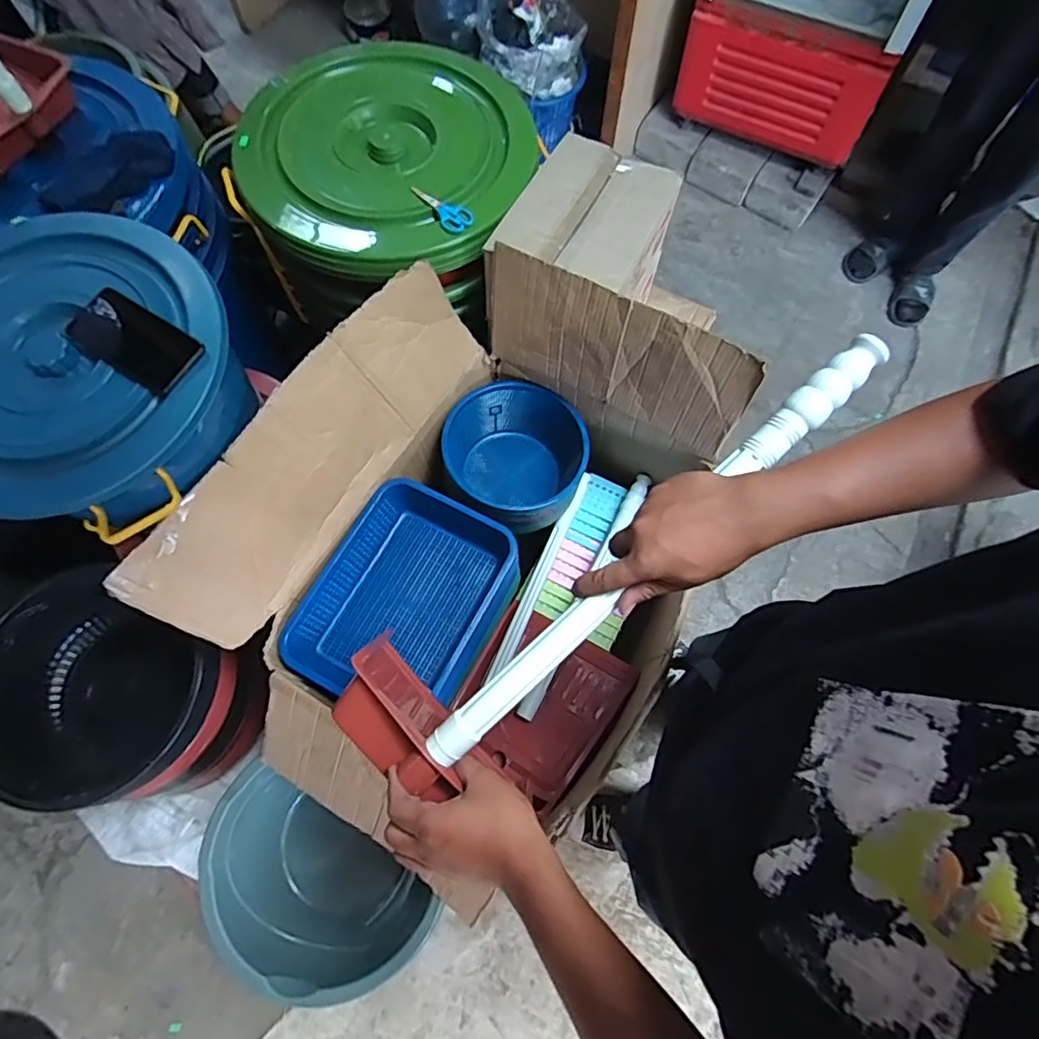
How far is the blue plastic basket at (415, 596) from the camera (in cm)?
97.1
